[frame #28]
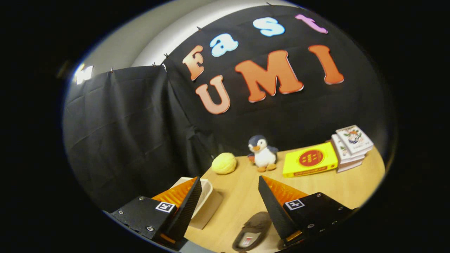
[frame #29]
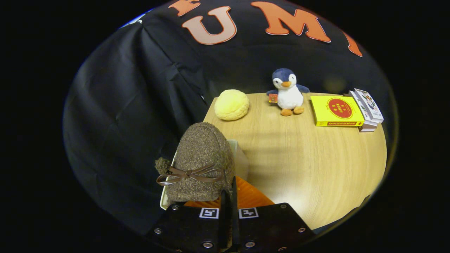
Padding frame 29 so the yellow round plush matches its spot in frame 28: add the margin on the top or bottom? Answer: Top
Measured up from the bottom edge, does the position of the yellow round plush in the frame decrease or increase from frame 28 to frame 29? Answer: Increase
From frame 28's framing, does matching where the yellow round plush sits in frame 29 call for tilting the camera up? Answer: No
